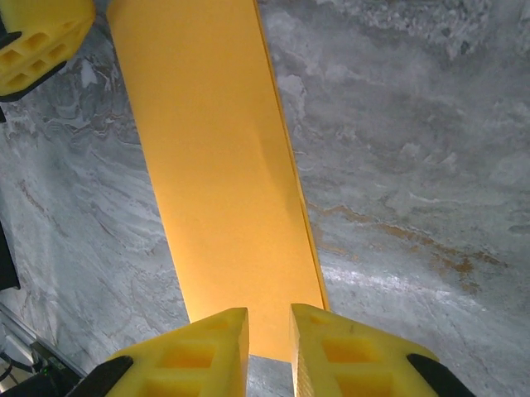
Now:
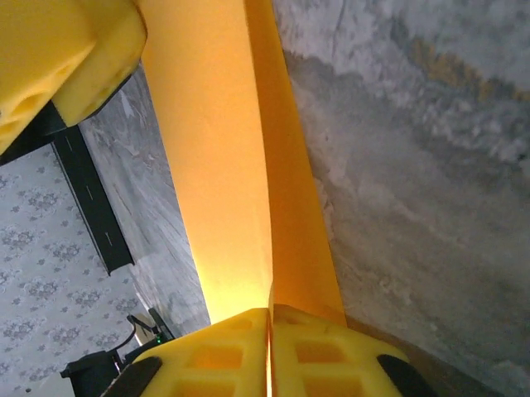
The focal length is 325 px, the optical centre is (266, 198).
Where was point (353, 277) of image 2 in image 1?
[317, 140]
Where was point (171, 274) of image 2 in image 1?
[95, 260]
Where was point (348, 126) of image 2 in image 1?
[322, 34]
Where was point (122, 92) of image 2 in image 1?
[84, 61]
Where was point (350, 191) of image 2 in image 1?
[320, 76]
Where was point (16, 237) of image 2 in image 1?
out of view
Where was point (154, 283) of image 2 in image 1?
[56, 294]
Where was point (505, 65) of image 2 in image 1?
out of view
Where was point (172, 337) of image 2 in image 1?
[66, 366]
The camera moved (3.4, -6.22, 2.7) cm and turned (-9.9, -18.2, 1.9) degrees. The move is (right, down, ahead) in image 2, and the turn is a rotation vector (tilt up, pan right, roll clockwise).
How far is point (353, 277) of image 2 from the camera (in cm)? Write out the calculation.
In image 1: (317, 140)
Lens distortion: small
Corrected for the turn = (317, 140) rotated by (9.9, 18.2, -1.9) degrees = (435, 65)
Disparity in y = 65 - 277 = -212 px
Pixels from centre = 65 - 198 = -133 px
Depth = (focal length × move down - pixels from centre × move ahead) / disparity = (325 × (-6.22) - (-133) × 2.7) / (-212) = (-2021.5 - (-359.1)) / (-212) = -1662.4 / (-212) = 7.8 cm
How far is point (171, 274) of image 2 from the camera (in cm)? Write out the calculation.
In image 1: (95, 260)
Lens distortion: small
Corrected for the turn = (95, 260) rotated by (9.9, 18.2, -1.9) degrees = (214, 203)
Disparity in y = 203 - 274 = -71 px
Pixels from centre = 203 - 198 = 5 px
Depth = (focal length × move down - pixels from centre × move ahead) / disparity = (325 × (-6.22) - 5 × 2.7) / (-71) = (-2021.5 - 13.5) / (-71) = -2035 / (-71) = 28.7 cm
